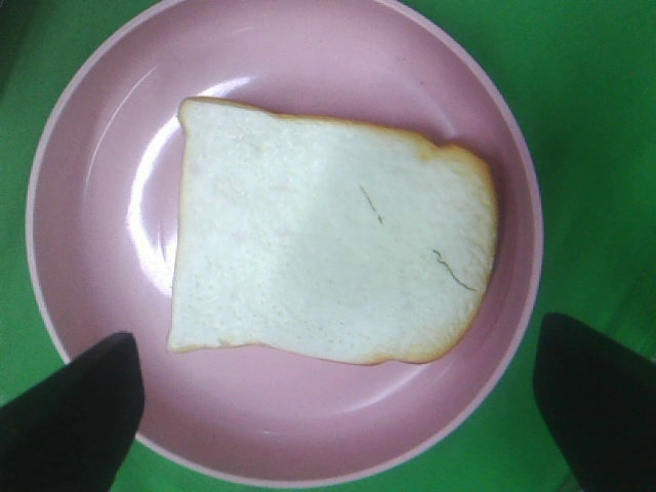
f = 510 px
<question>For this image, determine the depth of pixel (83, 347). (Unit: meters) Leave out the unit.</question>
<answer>0.221</answer>
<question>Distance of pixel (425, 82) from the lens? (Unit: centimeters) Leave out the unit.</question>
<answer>21.1</answer>
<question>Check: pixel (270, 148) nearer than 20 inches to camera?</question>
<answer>Yes</answer>
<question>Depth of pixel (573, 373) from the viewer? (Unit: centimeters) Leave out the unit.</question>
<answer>10.3</answer>
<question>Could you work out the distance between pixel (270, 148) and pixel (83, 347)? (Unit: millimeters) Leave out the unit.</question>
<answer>118</answer>
